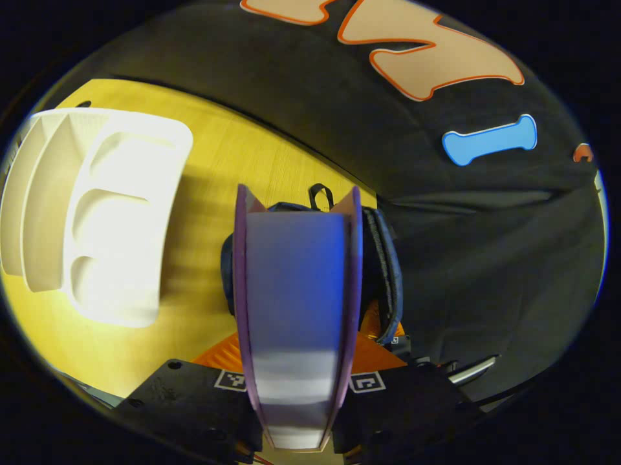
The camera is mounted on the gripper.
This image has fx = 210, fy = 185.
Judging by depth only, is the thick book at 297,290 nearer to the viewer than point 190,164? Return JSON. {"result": true}
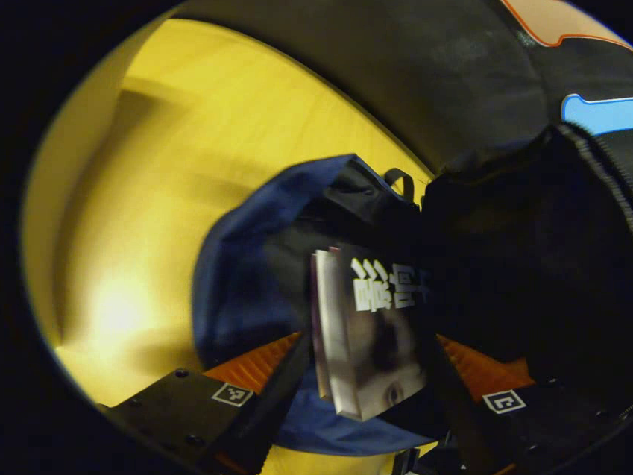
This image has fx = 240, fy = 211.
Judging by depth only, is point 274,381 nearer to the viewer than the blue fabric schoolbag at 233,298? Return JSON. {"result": true}
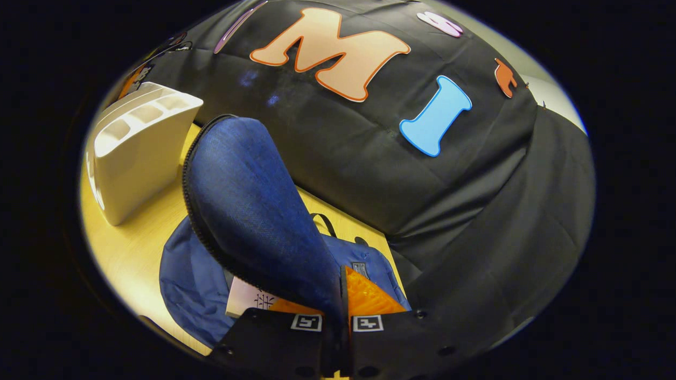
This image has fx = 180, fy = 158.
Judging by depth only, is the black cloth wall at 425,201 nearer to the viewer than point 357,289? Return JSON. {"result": false}
